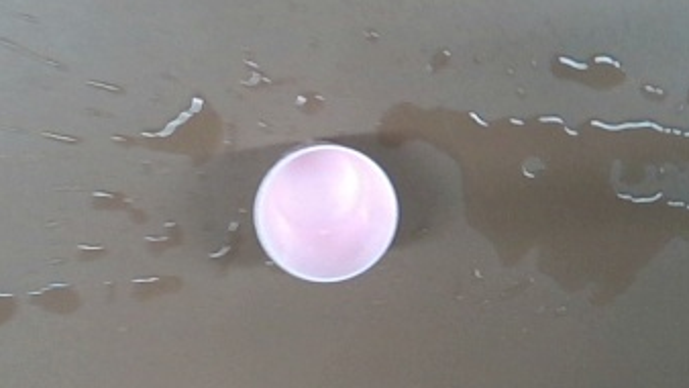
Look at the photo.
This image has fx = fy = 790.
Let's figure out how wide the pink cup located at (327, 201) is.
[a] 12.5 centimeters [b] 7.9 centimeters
[b] 7.9 centimeters
